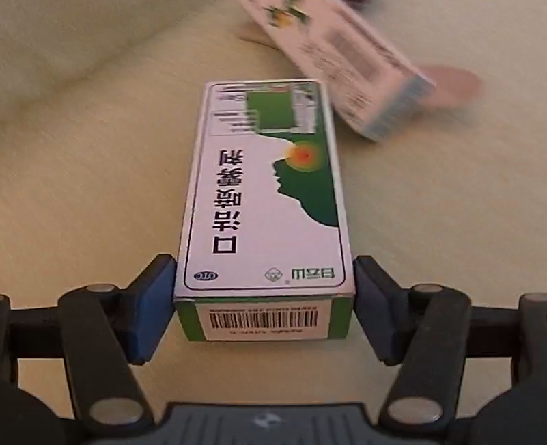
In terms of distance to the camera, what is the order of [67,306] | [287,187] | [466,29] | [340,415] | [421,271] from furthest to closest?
[466,29] > [421,271] > [287,187] > [67,306] > [340,415]

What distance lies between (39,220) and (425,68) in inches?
8.61

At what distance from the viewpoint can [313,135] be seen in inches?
6.84

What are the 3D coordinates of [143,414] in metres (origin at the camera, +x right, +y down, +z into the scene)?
(-0.018, 0.027, 0.066)

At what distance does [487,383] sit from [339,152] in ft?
0.42

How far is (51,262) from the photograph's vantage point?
8.66 inches

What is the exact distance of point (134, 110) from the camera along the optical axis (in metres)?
0.27

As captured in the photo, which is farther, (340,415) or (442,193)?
(442,193)

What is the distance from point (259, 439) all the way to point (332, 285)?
0.08 metres

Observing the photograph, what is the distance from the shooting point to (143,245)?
22.2 cm

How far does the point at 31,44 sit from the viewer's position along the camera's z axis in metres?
0.23

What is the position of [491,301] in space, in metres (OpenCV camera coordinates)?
(0.089, 0.035, 0.194)

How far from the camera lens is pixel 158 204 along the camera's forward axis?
23.3 cm

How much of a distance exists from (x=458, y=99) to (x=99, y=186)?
188 mm

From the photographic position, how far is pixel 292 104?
185 millimetres

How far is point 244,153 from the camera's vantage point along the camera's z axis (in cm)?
16.8

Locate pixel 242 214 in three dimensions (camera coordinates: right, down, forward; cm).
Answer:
(-0.9, -0.2, 15.2)

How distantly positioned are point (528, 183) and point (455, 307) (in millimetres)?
155

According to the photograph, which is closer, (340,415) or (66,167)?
(340,415)

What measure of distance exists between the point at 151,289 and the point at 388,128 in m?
0.16

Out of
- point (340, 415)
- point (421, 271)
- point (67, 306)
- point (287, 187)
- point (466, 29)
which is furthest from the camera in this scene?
point (466, 29)

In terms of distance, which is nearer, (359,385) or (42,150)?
(359,385)

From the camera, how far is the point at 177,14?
306 millimetres
